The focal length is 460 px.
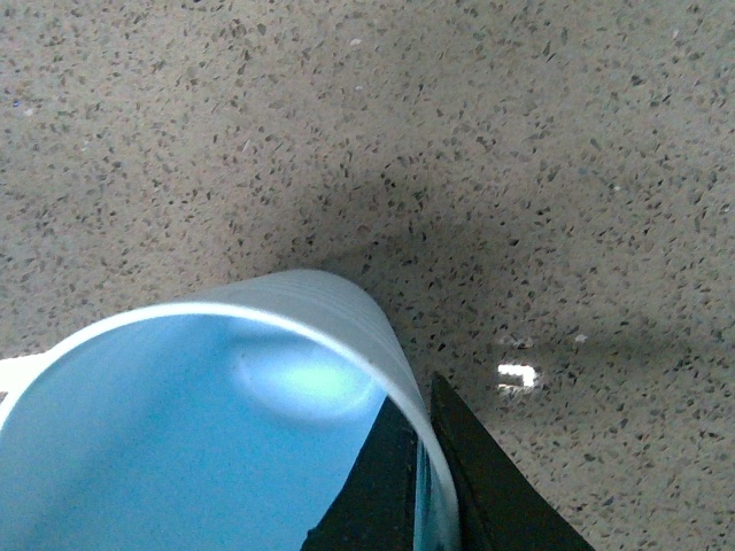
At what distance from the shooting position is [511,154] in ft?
0.457

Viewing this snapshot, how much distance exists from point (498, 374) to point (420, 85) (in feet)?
0.308

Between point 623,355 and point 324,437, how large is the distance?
3.83 inches

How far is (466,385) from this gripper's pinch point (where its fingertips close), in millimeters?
53

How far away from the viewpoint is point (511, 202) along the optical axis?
0.461ft

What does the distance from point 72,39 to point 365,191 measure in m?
0.111

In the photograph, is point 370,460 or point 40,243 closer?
point 370,460

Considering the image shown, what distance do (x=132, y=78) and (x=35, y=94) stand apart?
0.036 meters

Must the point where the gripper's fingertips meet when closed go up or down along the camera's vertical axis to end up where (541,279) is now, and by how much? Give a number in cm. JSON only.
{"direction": "up", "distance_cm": 2.3}

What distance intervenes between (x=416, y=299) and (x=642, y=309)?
0.227 feet

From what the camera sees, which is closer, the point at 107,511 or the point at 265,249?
the point at 107,511

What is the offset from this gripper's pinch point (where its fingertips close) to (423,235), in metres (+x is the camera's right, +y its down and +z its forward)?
(0.009, -0.037, 0.043)

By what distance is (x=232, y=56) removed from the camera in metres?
0.146

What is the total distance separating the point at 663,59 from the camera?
0.133m

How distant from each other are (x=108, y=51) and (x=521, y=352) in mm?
168

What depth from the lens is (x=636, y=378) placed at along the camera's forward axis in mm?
141

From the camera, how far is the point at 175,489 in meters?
0.109

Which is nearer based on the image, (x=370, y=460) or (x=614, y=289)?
(x=370, y=460)

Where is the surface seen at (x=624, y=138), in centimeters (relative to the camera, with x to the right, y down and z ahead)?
(7.7, -4.3, 13.6)

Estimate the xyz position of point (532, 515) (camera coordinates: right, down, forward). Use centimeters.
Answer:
(2.2, 3.2, 6.1)

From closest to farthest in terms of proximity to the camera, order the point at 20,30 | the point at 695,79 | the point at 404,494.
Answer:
the point at 404,494, the point at 695,79, the point at 20,30

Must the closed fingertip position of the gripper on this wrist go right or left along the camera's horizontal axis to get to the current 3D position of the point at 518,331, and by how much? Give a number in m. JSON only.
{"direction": "right", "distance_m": 0.039}

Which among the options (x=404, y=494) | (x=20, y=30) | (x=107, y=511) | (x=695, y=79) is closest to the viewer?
(x=404, y=494)

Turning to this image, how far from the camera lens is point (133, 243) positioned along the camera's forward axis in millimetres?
155

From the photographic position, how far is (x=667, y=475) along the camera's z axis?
142mm

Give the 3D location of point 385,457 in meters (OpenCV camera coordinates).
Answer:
(0.003, 0.028, 0.072)

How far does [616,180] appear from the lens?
13.7 centimetres
